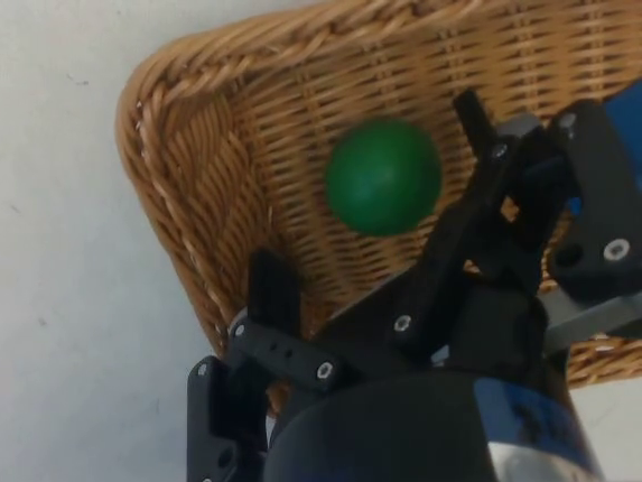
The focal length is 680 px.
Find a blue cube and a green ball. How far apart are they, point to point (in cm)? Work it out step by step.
Blue cube: pixel (625, 107), depth ≈ 25.4 cm
Green ball: pixel (382, 175), depth ≈ 23.6 cm
Gap across the image ≈ 9.6 cm
Depth gap = 25.4 - 23.6 = 1.8 cm
Distance = √(gap across the image² + depth gap²) = √(9.6² + 1.8²) = 9.8 cm
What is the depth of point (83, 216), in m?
0.313
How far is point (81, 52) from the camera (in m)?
0.264
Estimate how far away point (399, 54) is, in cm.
25.4
